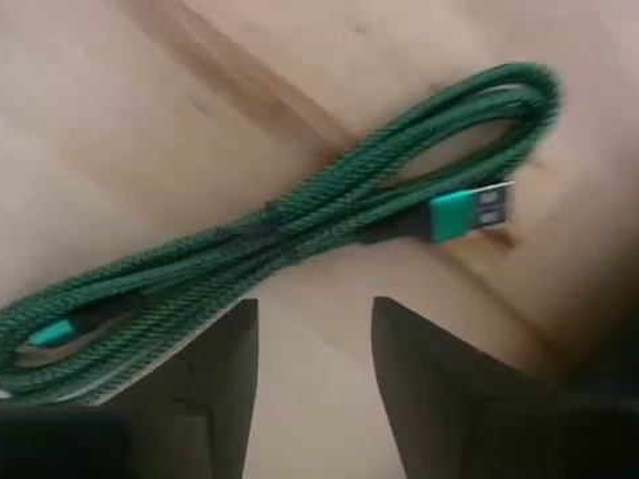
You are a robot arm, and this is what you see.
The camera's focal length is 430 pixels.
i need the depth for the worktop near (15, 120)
9.8 centimetres

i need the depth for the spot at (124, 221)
11.2 centimetres

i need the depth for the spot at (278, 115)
11.4 centimetres

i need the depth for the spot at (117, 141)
10.6 centimetres

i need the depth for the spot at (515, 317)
15.1 centimetres

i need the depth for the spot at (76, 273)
11.2 centimetres

